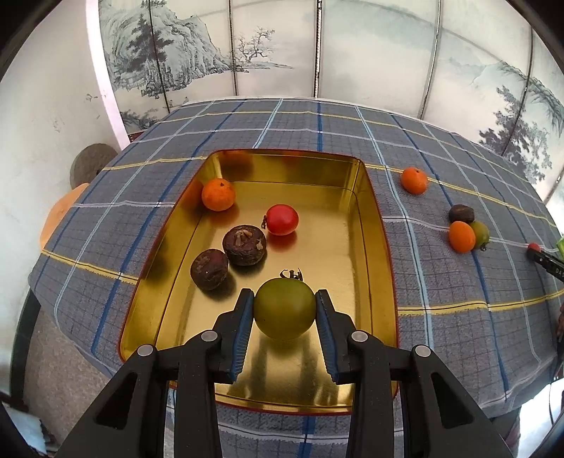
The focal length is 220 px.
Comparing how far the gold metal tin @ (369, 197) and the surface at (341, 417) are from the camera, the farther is the gold metal tin @ (369, 197).
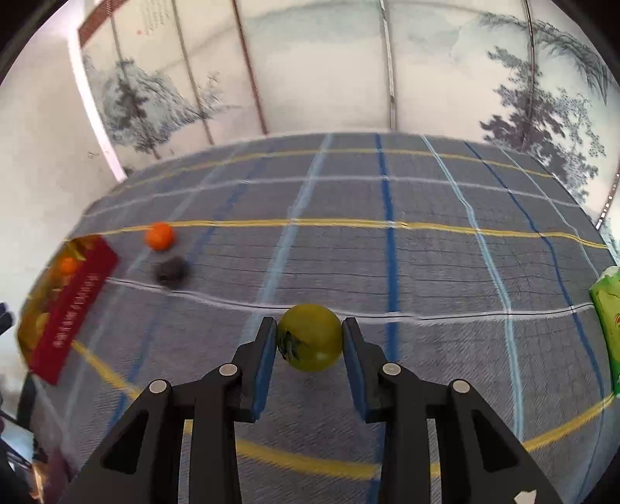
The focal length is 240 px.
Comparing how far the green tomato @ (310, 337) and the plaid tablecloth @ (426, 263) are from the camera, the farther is the plaid tablecloth.
